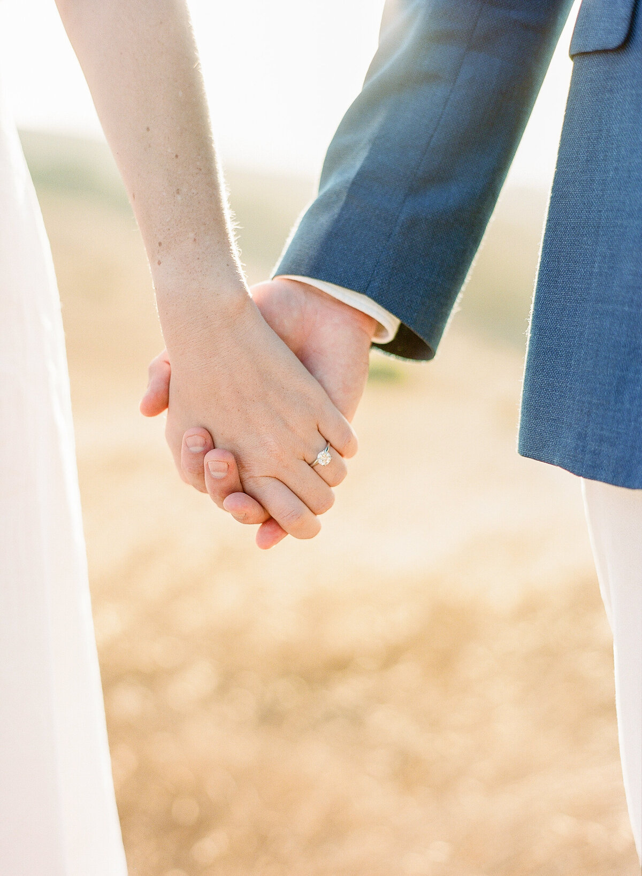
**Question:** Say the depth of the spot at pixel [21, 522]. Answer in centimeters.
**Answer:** Maybe 57.8 cm.

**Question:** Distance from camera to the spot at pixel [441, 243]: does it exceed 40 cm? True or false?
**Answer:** true

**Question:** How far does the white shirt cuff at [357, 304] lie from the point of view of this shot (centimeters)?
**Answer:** Depth: 72.0 cm.

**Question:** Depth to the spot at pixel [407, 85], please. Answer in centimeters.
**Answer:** I'd estimate 71.2 cm.

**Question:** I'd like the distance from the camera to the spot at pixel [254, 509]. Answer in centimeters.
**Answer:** Looks like 69.9 cm.

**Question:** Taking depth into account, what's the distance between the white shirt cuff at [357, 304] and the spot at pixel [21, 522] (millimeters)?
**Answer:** 260 mm

